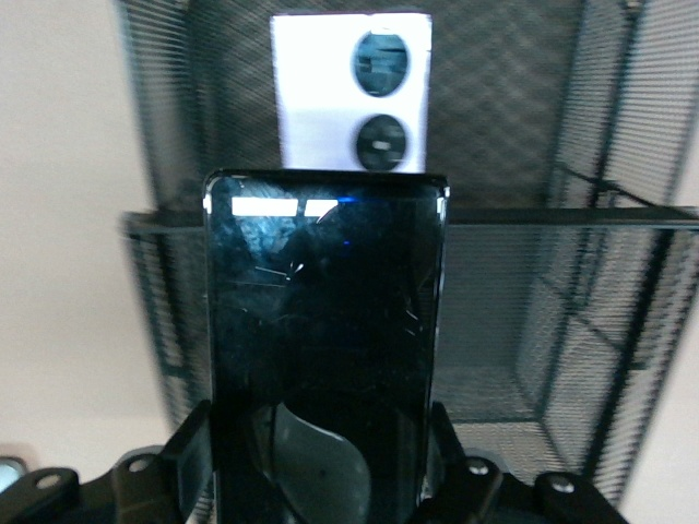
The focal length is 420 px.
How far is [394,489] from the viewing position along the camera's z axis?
13.8cm

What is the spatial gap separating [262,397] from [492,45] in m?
0.269

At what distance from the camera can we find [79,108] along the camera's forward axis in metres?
0.291

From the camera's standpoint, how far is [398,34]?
0.206 m

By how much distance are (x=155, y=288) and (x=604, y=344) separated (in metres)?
0.249

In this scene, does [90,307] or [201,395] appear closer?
[201,395]

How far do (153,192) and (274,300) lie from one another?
10.1 cm

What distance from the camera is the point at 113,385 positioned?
38.3cm

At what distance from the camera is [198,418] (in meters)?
0.138

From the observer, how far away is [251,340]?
130 millimetres

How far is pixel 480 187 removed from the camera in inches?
12.58

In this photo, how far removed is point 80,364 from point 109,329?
0.049 m

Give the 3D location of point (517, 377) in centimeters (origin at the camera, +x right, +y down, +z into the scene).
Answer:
(14.6, 10.1, 37.4)

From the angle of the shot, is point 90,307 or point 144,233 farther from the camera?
point 90,307

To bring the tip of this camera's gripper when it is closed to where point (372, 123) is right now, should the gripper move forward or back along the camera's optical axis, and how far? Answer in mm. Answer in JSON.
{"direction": "forward", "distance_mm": 58}

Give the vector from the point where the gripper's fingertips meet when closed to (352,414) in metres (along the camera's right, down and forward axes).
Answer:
(0.011, -0.012, -0.030)

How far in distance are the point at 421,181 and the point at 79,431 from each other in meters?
0.439

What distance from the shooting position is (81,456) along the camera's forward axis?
415 millimetres

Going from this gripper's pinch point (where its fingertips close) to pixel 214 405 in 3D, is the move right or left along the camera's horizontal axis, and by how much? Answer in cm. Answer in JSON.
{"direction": "left", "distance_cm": 3.3}

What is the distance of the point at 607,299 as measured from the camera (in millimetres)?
246

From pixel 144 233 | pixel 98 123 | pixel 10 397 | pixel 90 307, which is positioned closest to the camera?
pixel 144 233

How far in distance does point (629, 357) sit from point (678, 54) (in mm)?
151

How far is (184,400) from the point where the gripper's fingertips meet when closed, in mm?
102

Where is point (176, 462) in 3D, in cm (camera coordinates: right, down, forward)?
(-4.9, 5.5, 11.6)

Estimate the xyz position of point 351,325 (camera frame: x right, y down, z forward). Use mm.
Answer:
(0, 19, 129)

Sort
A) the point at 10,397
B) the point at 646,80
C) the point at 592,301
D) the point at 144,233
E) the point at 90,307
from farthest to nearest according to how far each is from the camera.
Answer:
the point at 10,397
the point at 90,307
the point at 592,301
the point at 646,80
the point at 144,233

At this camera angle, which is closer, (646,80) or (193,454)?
(193,454)
